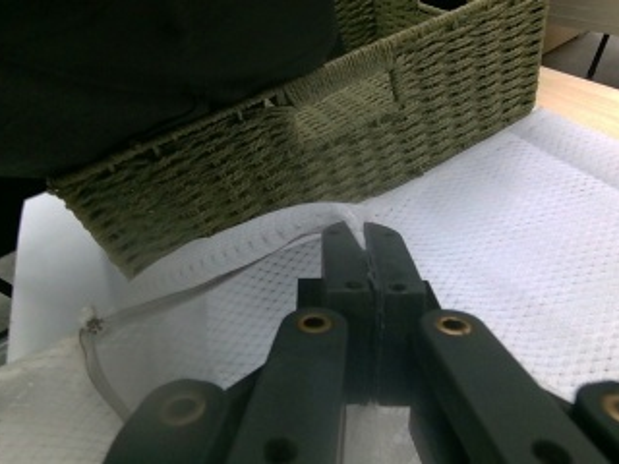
Along the viewing direction, how far away is point (383, 41)?
a. 14.5 centimetres
b. 28.4 centimetres
c. 55.4 centimetres
b. 28.4 centimetres

I need to know: is point (585, 215) nearer the camera than point (124, 120) is?
a. Yes
b. No
b. No

What's the z-distance of point (91, 215) from the camera?
a. 25.9 centimetres
b. 7.3 centimetres
c. 13.7 centimetres
d. 3.9 centimetres
a. 25.9 centimetres

Depth of point (29, 393) from the viewer?
a. 11.9 centimetres
b. 5.7 centimetres
c. 24.8 centimetres
c. 24.8 centimetres

Quick one: depth of point (233, 302)?
a. 13.6 centimetres
b. 27.3 centimetres
c. 6.8 centimetres
b. 27.3 centimetres

Please compute the straight-line distance between point (91, 215) and point (585, 215).
a. 223.1 centimetres
b. 62.0 centimetres
c. 32.7 centimetres
d. 117.6 centimetres
c. 32.7 centimetres

Please report the distance between the lens and point (581, 99).
a. 21.4 centimetres
b. 41.2 centimetres
b. 41.2 centimetres

Not the pixel distance, the real one: how far is point (29, 393) from point (124, 120)?
a. 16.9 centimetres
b. 34.6 centimetres
c. 70.9 centimetres
a. 16.9 centimetres

